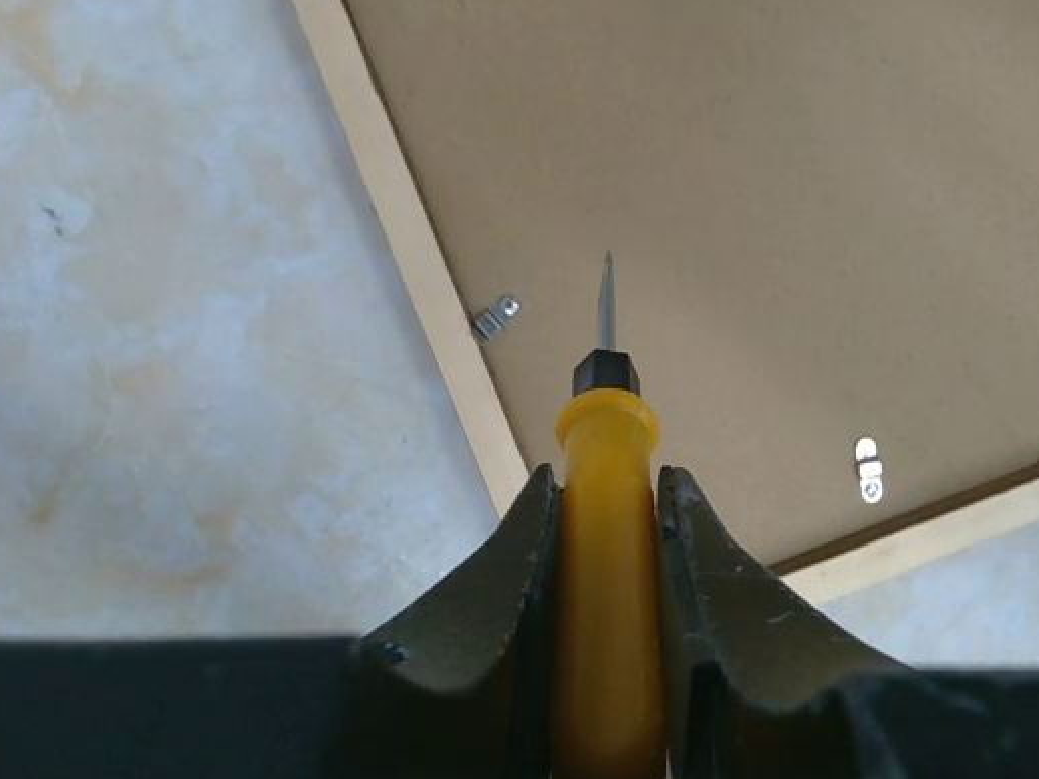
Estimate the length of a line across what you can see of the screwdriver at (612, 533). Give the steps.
Actual size: about 1.3 cm
Edges: (562, 533), (653, 533)
Apparent size = 653 - 562 = 91 px
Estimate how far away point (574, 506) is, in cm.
13.1
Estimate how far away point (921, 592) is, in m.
0.326
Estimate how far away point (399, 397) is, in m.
0.304
